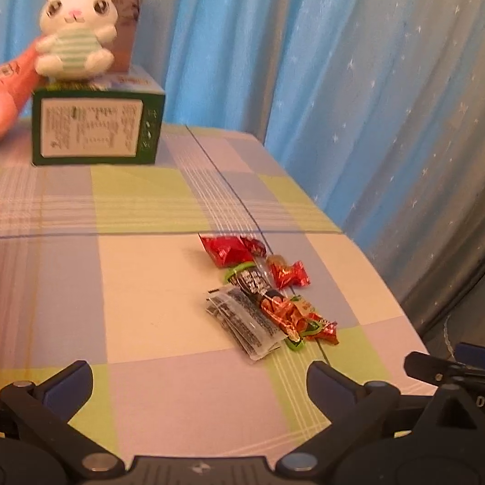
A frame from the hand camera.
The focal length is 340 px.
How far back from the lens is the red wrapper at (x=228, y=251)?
Estimated at 0.381 m.
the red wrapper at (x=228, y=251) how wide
Around 0.053 m across.
